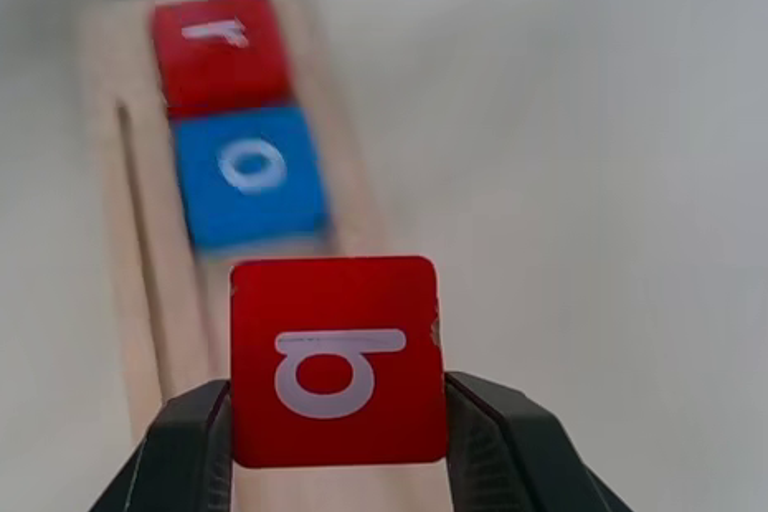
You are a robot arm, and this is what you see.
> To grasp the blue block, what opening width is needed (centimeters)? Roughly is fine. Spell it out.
Three centimetres
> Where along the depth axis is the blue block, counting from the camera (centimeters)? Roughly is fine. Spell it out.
Fifteen centimetres
